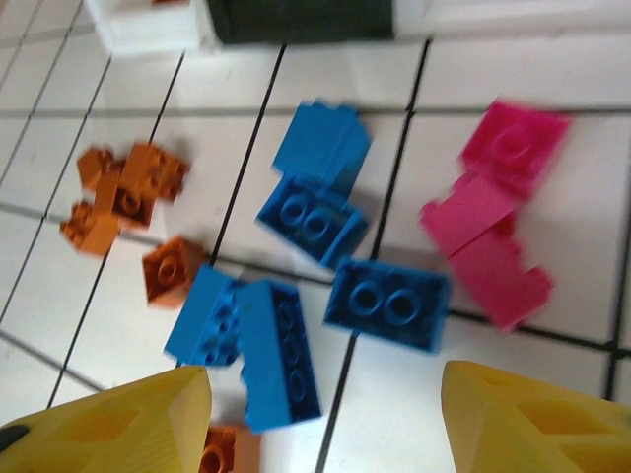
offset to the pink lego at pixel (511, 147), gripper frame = Right by 7.8 centimetres / up by 3.6 centimetres / forward by 9.2 centimetres.
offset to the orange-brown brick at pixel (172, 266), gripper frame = Left by 8.5 centimetres / down by 4.1 centimetres / forward by 12.5 centimetres.
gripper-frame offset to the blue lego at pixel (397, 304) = Right by 3.2 centimetres / down by 2.5 centimetres / forward by 6.6 centimetres.
